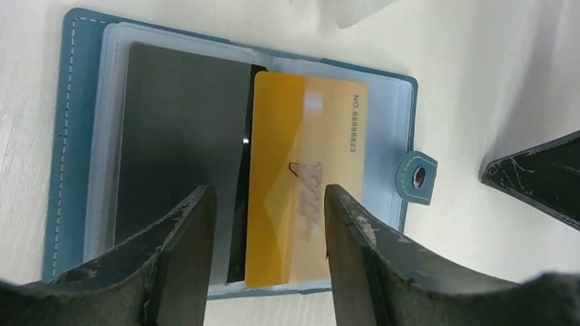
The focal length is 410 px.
Find the depth of the gold-yellow card near 309,118.
(a) 104 millimetres (b) 169 millimetres (c) 64 millimetres (d) 276 millimetres
b
left/right distance from the fingertips to the gold-yellow card near 309,118
Right: 16 millimetres
The gripper must shift which way to line up with the grey credit card near 188,89, left or right?
(a) left (b) right
a
tcp to the grey credit card near 188,89 along the approach axis, how far
(a) 16 millimetres (b) 4 millimetres (c) 8 millimetres (d) 34 millimetres
d
